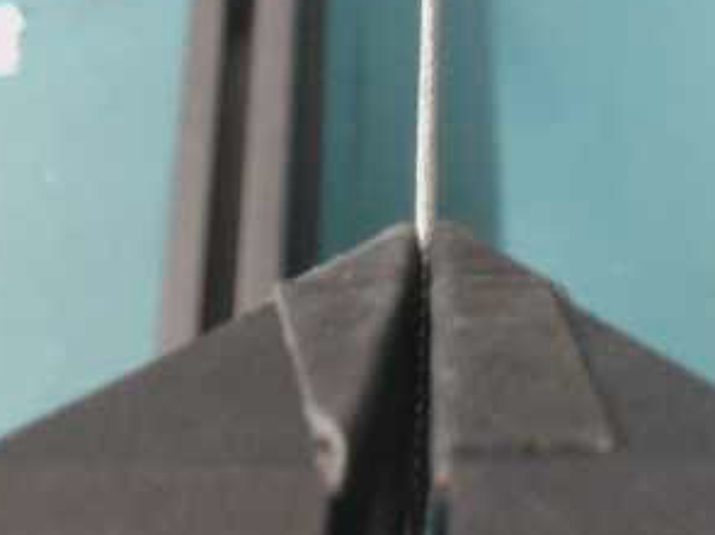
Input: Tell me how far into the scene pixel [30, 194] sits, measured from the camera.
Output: 311 mm
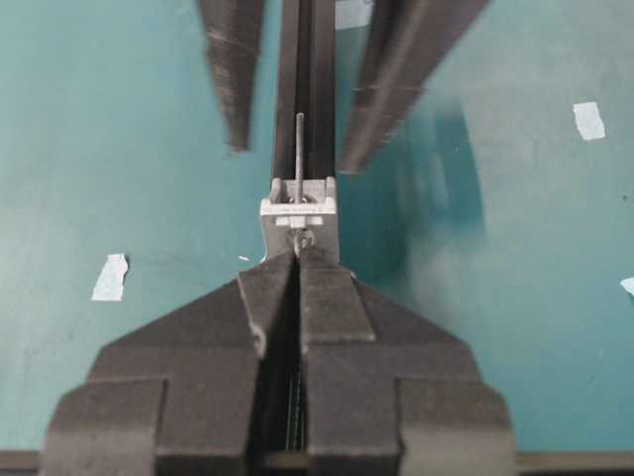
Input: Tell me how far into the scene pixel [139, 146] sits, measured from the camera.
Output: 253 mm
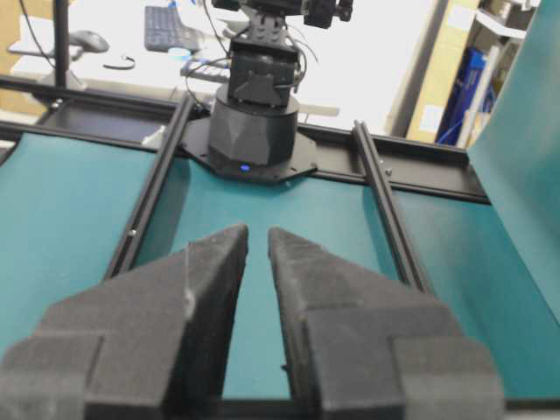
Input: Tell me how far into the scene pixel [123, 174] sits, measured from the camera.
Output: 749 mm
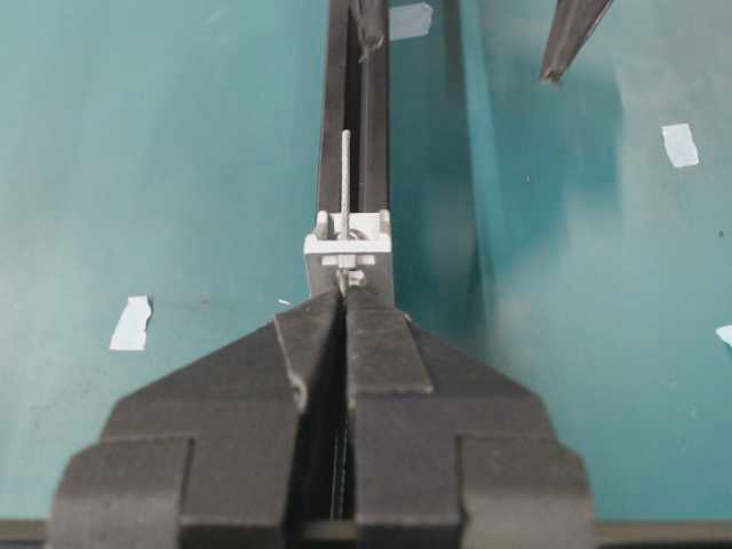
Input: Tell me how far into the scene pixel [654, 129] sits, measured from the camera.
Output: 255 mm
